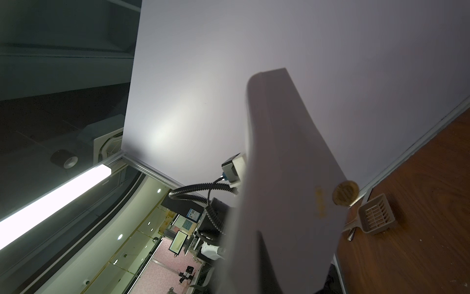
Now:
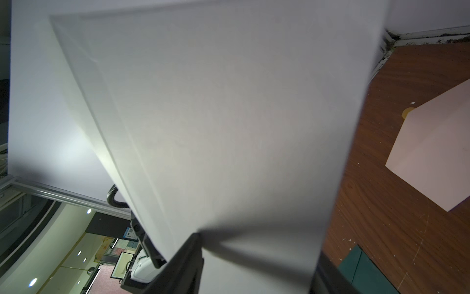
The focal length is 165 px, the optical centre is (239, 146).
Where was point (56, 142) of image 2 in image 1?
[152, 127]
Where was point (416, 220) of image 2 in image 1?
out of view
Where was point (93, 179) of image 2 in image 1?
[172, 161]
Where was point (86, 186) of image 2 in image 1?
[166, 167]
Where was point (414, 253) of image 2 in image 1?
out of view
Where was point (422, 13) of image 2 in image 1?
out of view
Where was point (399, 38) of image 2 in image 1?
out of view
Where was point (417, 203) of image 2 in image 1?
out of view
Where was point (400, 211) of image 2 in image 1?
out of view
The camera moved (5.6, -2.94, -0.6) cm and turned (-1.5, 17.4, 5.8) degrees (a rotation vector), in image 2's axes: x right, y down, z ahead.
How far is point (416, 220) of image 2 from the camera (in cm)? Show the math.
Match in image 1: out of view, so can't triangulate
Depth ≈ 32.6 cm
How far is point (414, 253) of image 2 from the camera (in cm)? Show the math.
Match in image 1: out of view, so can't triangulate
Depth ≈ 30.8 cm
